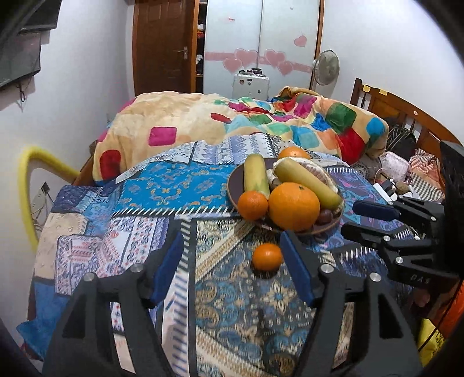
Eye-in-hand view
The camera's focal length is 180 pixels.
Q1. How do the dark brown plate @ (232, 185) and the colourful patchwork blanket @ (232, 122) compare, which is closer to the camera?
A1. The nearer one is the dark brown plate.

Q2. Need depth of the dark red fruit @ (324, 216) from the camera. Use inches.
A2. It's roughly 8.6 in from the lens.

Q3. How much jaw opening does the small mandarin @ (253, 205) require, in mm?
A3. Probably around 37 mm.

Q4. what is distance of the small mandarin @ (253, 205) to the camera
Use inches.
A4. Roughly 8.1 in from the viewpoint.

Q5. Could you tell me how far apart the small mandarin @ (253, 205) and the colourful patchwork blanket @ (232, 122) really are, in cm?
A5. Around 47.0 cm.

